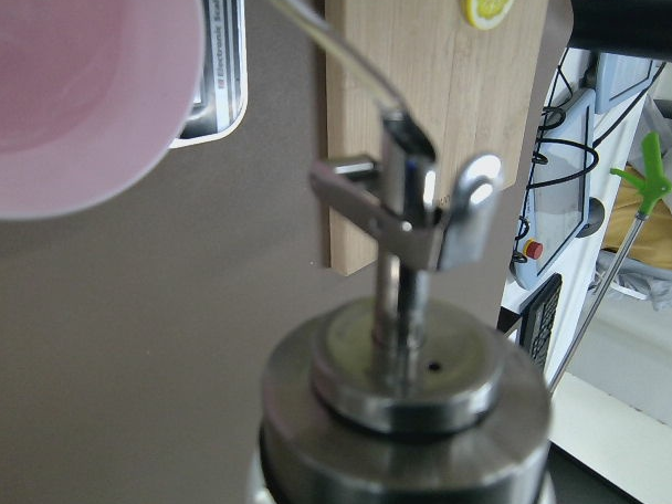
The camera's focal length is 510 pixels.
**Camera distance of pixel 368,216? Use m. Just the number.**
0.14

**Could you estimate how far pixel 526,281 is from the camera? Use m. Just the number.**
0.89

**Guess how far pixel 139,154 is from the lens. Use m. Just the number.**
0.13

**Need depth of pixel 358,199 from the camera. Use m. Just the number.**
0.14

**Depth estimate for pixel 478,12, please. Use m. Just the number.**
0.35

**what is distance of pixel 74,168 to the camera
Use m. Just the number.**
0.13

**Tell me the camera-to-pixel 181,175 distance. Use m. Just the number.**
0.27

